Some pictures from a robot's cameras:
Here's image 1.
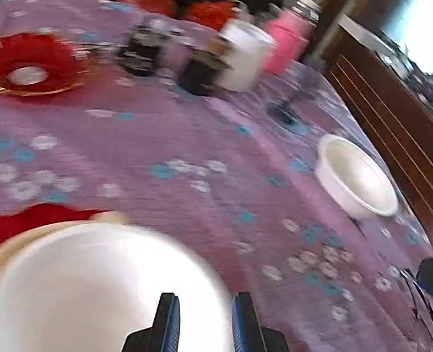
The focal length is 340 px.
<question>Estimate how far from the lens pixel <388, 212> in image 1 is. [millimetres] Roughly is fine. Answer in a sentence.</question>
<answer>Relative to the camera, pixel <388, 212> in image 1 sits at a depth of 438mm.</answer>
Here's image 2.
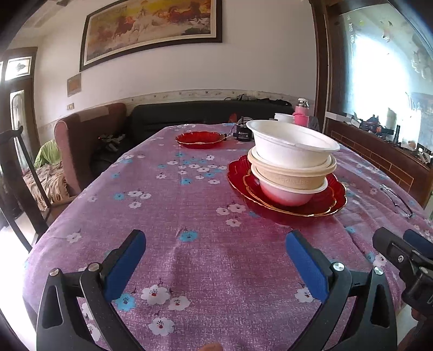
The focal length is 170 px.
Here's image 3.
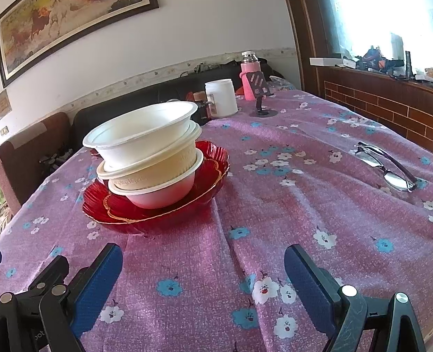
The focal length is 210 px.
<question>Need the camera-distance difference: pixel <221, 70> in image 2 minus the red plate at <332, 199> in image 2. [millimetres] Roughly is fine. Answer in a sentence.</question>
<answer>Depth-wise, pixel <221, 70> in image 2 exceeds the red plate at <332, 199> in image 2 by 1325mm.</answer>
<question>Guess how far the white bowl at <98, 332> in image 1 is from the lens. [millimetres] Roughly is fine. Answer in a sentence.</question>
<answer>The white bowl at <98, 332> in image 1 is at a depth of 179mm.</answer>
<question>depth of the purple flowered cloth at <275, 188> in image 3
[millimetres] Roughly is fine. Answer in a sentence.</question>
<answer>From the lens, the purple flowered cloth at <275, 188> in image 3 is about 273mm away.</answer>
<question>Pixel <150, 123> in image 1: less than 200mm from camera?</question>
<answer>no</answer>
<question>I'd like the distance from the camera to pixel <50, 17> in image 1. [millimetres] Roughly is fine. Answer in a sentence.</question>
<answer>The z-distance from the camera to pixel <50, 17> in image 1 is 518mm.</answer>
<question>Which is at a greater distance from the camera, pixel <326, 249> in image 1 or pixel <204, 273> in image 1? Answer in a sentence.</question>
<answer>Depth comparison of pixel <326, 249> in image 1 and pixel <204, 273> in image 1: the farther is pixel <326, 249> in image 1.</answer>
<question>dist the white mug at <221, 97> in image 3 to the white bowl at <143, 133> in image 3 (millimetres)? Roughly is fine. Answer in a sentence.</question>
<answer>distance from the white mug at <221, 97> in image 3 to the white bowl at <143, 133> in image 3 is roughly 449mm</answer>
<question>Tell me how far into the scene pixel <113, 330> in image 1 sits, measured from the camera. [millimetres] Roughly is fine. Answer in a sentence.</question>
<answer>Seen from the camera, pixel <113, 330> in image 1 lies at a depth of 184mm.</answer>
